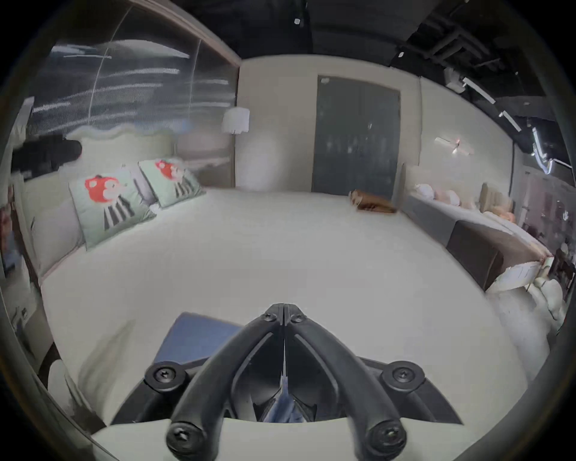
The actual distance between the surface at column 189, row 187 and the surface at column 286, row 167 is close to 1.95 m.
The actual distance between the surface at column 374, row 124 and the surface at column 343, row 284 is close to 2.92 m.
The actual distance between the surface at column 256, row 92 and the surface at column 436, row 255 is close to 3.24 m.
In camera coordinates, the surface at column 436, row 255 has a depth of 0.50 m.
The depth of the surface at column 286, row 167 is 2.72 m.
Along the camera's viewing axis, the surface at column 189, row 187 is 1.05 m out.
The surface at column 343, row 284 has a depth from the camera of 0.37 m.
